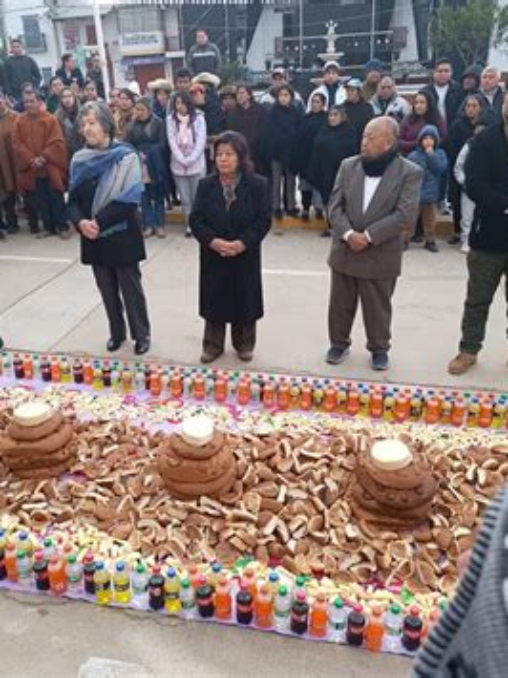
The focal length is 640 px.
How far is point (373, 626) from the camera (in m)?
2.369
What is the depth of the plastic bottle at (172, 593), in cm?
258.0
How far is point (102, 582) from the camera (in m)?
2.629
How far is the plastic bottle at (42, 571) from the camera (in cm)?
269.1
